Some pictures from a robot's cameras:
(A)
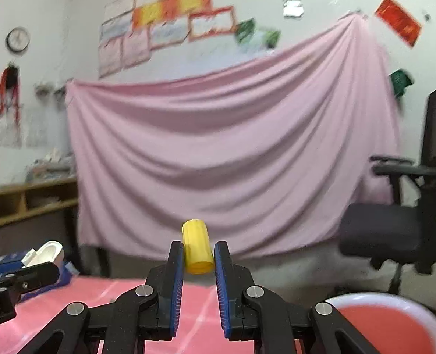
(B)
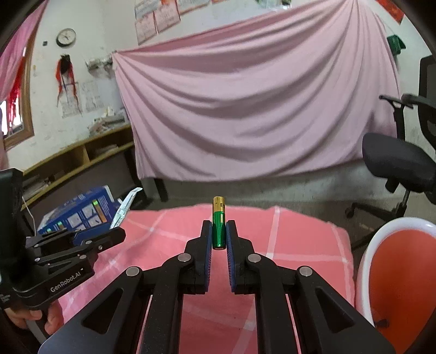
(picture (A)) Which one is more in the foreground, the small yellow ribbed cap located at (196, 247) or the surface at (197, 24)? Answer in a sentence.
It looks like the small yellow ribbed cap located at (196, 247) is nearer.
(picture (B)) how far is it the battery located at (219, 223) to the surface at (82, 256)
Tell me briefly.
About 12.3 cm apart.
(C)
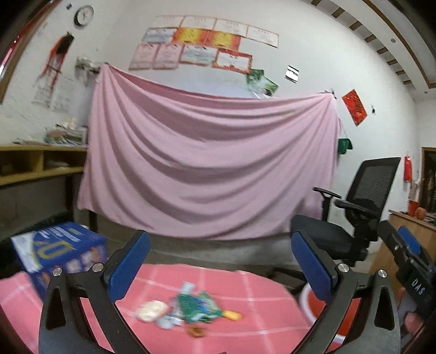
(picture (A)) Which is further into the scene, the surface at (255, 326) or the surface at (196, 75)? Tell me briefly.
I think the surface at (196, 75).
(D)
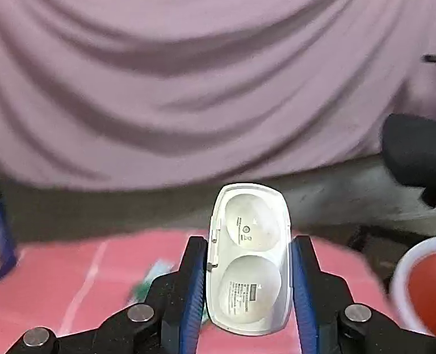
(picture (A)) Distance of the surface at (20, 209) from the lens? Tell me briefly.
Somewhere near 73.8 cm.
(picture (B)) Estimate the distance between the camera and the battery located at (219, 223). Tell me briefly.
Its depth is about 11.5 cm.
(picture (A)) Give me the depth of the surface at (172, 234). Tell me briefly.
The surface at (172, 234) sits about 112.0 cm away.
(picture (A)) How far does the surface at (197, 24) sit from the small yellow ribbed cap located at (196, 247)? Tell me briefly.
Just about 133.3 cm.
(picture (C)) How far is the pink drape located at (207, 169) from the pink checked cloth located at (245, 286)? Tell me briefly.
Approximately 74.9 cm.
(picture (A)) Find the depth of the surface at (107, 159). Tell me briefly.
The depth is 113.8 cm.
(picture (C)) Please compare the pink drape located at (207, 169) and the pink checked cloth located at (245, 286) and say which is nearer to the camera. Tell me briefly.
The pink checked cloth, it seems.
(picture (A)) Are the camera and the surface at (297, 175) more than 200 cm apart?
No.
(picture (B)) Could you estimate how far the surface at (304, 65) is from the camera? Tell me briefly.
About 60.2 cm from the camera.
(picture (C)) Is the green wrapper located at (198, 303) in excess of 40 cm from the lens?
No.
